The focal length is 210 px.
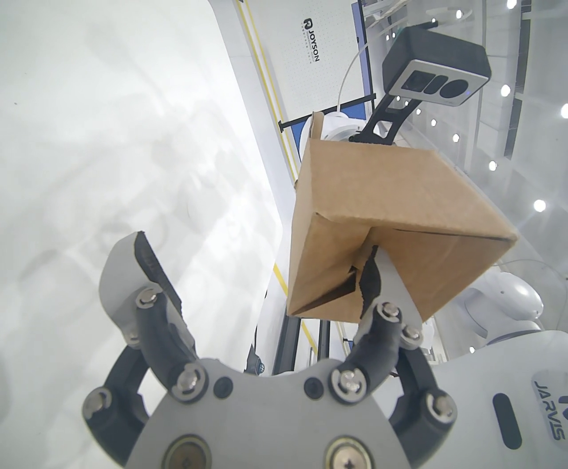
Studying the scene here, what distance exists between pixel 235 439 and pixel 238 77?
95.12 inches

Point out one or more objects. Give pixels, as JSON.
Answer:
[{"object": "carton", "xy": [382, 200]}]

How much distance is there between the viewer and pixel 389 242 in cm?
10.9

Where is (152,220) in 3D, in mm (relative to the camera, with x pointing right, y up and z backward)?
(-139, 21, -245)

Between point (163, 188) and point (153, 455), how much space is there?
0.885 feet

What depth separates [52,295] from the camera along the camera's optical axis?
151mm

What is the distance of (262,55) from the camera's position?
2341 mm

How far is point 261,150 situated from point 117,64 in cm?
210.9

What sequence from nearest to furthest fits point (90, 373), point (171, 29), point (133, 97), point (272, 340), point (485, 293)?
point (90, 373) < point (133, 97) < point (171, 29) < point (485, 293) < point (272, 340)

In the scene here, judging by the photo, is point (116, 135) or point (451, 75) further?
point (116, 135)

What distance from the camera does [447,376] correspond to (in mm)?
341

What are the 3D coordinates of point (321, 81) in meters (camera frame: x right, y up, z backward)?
(0.571, 1.802, -2.375)

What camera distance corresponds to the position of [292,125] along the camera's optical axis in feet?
9.003

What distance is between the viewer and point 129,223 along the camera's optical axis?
0.219 metres

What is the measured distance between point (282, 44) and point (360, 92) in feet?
3.304

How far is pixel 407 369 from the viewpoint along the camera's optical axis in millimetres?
72

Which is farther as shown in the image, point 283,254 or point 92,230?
point 283,254

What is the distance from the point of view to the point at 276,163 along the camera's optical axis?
2.618m
